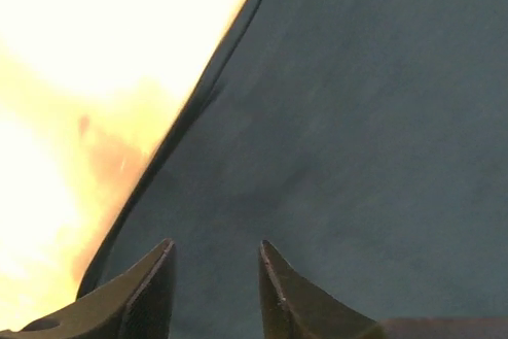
[INFO] the black cloth at (371, 133) offset from gripper (L/R) (m): right: 0.08
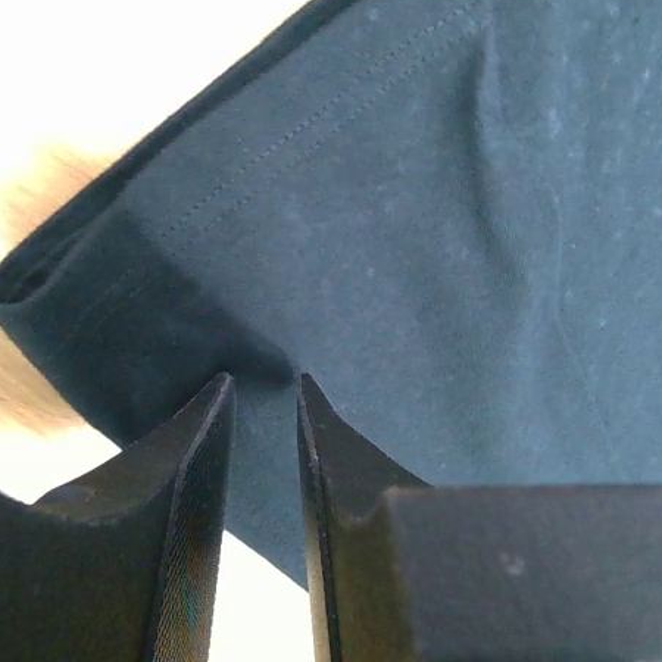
[INFO] the black cloth at (462, 199) offset from gripper (L/R) (m): right: 0.06
